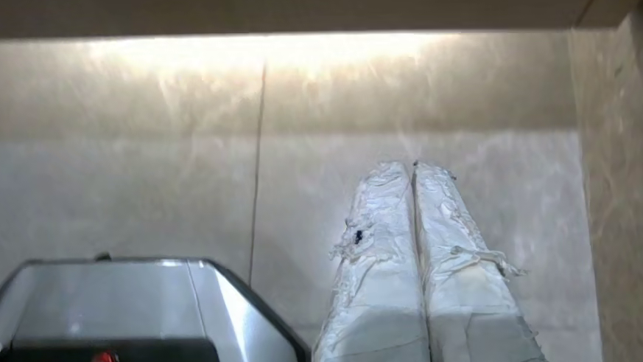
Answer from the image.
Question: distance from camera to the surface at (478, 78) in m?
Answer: 0.833m.

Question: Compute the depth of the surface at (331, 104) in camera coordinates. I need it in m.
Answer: 0.857m.

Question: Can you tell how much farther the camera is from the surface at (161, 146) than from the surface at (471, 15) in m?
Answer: 0.272m.

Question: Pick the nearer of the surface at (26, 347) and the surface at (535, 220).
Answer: The surface at (26, 347).

